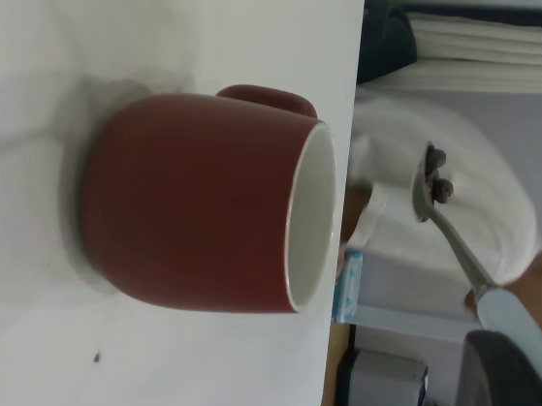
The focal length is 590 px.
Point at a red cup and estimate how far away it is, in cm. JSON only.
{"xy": [209, 191], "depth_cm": 21.4}
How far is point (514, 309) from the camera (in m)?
0.127
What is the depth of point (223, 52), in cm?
34.9
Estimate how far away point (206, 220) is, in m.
0.214
